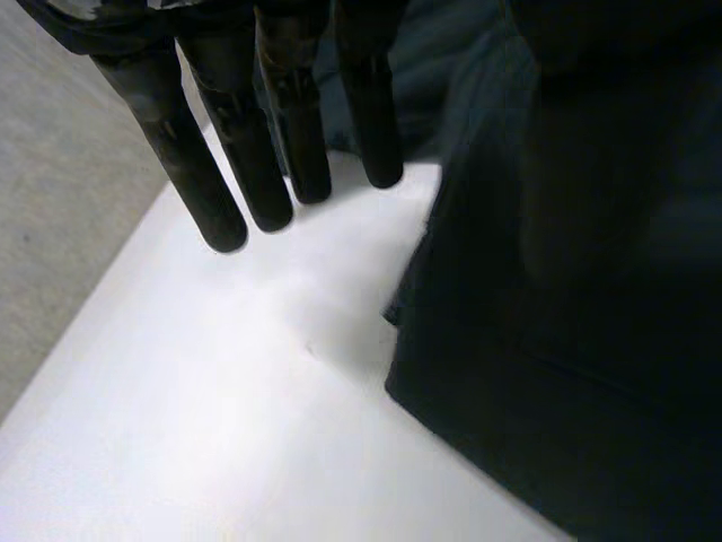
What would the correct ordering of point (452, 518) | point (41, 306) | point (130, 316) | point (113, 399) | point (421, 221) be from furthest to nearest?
point (41, 306)
point (130, 316)
point (113, 399)
point (421, 221)
point (452, 518)

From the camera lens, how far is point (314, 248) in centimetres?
27.8

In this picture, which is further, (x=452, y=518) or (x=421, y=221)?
(x=421, y=221)

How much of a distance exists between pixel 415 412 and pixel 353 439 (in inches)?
1.37

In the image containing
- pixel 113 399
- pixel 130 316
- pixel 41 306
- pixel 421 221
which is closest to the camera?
pixel 421 221

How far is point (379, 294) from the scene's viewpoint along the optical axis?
0.219 m

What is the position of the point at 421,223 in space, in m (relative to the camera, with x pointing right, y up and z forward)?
(0.030, 0.026, 0.225)

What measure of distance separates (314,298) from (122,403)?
21.0 cm

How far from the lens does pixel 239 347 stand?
27.5cm

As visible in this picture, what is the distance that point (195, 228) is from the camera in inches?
17.49

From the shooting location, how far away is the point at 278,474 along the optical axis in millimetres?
201

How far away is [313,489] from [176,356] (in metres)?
0.185

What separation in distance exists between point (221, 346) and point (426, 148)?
7.06 inches

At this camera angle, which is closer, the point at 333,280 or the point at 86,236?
the point at 333,280

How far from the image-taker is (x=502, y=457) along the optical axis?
14.3 cm

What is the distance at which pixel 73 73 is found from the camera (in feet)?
1.874

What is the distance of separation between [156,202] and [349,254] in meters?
0.498

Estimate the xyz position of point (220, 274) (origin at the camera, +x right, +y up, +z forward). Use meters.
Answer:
(-0.111, 0.000, 0.347)

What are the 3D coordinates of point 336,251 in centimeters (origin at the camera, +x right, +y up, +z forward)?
(-1.5, 1.4, 26.1)

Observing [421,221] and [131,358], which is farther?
[131,358]

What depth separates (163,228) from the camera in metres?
0.536

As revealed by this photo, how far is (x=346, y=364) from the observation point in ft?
0.686

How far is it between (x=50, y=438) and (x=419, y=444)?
0.421 metres
